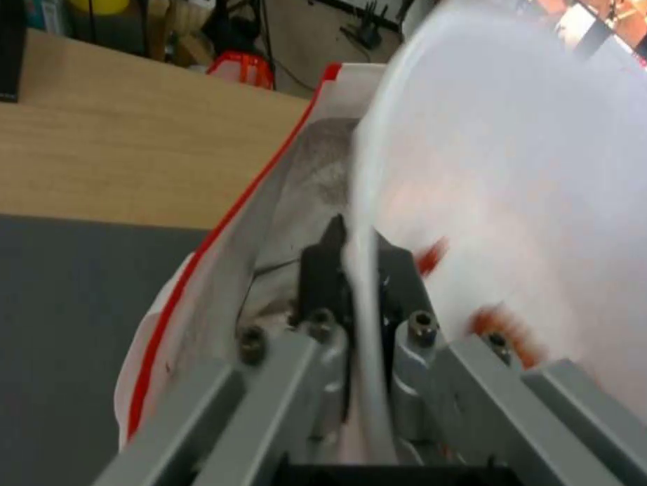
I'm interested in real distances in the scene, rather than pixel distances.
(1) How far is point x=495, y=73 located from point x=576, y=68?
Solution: approximately 4.7 centimetres
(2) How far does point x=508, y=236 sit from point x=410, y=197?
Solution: approximately 7.1 centimetres
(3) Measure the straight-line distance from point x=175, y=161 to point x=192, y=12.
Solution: approximately 155.1 centimetres
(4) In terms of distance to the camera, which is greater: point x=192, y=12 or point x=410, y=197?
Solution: point x=192, y=12
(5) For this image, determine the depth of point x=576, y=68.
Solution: approximately 18.4 centimetres
